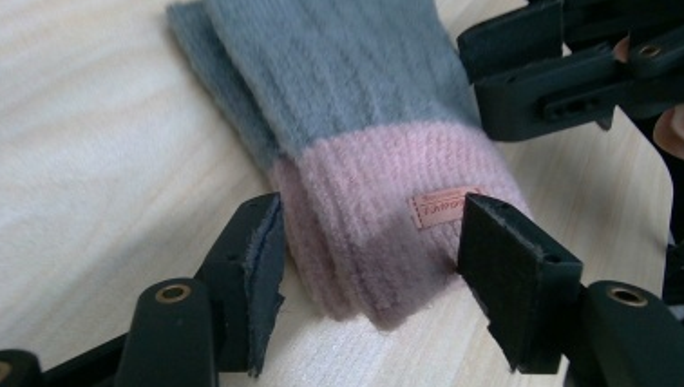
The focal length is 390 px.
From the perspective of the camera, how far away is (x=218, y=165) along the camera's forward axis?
0.13 metres

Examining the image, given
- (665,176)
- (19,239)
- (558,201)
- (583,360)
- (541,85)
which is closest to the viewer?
(583,360)

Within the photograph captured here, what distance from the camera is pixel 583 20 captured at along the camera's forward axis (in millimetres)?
160

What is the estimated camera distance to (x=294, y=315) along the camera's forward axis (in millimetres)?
122

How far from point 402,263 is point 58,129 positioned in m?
0.10

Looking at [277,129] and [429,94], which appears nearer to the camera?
[277,129]

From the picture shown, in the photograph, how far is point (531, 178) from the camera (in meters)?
0.20

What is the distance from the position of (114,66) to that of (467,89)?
0.13m

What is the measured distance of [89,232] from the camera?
10.4 centimetres

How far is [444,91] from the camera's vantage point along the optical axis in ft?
0.49

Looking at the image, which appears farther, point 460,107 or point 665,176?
point 665,176

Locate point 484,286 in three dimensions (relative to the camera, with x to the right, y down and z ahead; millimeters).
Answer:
(31, 20, 86)

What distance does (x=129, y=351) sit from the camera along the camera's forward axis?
0.05 meters

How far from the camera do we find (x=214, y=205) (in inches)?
4.79

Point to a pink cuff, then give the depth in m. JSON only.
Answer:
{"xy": [380, 226], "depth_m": 0.111}

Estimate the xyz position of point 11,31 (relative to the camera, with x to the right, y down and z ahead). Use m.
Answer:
(-0.094, -0.046, 0.111)

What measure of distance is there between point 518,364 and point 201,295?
0.06 meters

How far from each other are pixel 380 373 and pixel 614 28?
16.0 cm
